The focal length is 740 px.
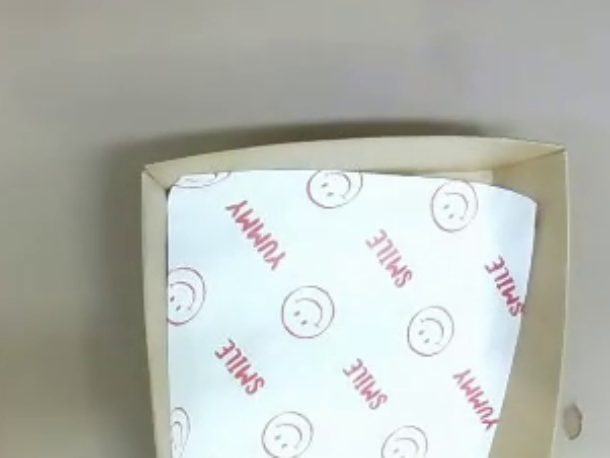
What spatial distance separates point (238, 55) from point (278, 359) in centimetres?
9.7

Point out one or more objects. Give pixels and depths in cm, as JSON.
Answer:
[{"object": "box liner", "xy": [353, 357], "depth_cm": 24.1}]

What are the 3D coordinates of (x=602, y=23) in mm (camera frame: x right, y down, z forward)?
(113, -77, 254)

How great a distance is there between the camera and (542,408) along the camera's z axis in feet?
0.809

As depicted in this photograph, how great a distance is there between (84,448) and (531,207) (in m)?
0.168

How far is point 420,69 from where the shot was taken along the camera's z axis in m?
0.236

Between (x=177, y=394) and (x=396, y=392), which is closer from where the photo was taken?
(x=177, y=394)

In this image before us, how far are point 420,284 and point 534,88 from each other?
8.0cm

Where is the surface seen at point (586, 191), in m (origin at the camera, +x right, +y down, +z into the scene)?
(0.105, -0.015, 0.260)

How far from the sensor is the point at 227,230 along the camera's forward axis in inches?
8.72

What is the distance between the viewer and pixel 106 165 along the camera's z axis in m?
0.213

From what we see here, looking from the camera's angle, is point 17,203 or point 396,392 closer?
point 17,203

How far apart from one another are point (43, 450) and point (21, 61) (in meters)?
0.124

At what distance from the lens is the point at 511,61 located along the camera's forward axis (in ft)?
0.804

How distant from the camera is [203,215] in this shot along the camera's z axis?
0.717 ft

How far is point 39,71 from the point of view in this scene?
20.4 centimetres

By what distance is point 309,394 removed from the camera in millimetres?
239
